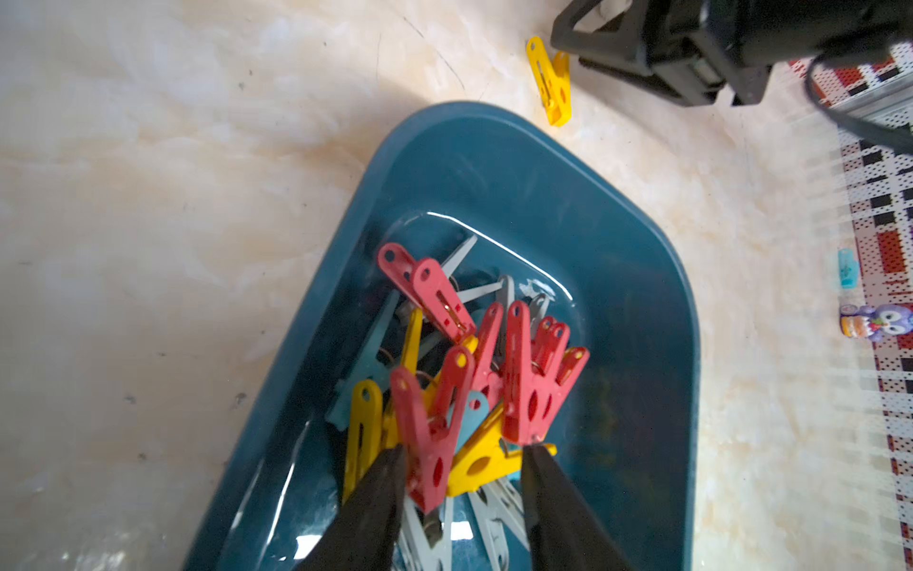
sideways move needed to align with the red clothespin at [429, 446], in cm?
The left/right displacement of the red clothespin at [429, 446] relative to the tool tip is 1.1 cm to the left.
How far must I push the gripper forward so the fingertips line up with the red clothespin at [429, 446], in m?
For the fingertips to be even with the red clothespin at [429, 446], the arm must advance 0.013 m.
